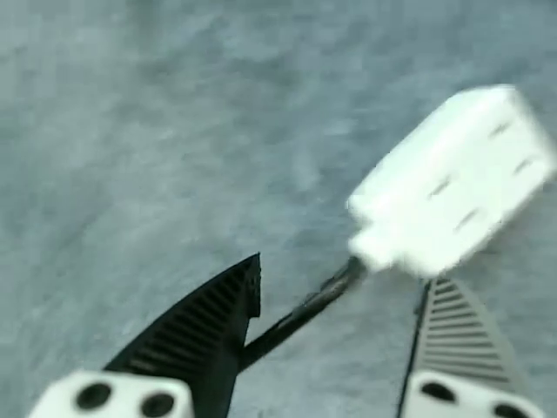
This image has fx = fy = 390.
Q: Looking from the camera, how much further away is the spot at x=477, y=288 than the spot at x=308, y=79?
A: 2.5 centimeters
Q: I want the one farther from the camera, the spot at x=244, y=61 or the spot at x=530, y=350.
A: the spot at x=530, y=350
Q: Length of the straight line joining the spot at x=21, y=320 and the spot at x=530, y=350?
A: 19.8 centimeters
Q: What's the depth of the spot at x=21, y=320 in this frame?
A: 15.7 centimeters
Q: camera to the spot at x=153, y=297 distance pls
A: 14.9 centimeters
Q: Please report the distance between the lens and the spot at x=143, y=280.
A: 14.6 centimeters
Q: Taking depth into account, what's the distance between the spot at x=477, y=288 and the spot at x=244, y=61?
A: 11.0 centimeters
